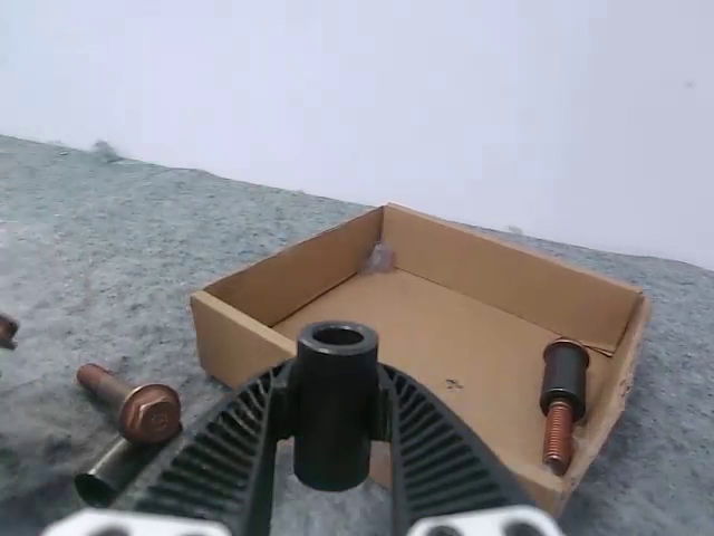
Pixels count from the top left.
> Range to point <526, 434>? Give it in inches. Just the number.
8.0
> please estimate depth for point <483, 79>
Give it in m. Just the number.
0.378
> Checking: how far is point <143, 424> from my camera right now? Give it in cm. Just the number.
16.7
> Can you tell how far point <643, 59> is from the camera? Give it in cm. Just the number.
34.0
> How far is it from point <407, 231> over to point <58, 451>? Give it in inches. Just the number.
8.0
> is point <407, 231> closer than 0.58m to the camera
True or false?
True
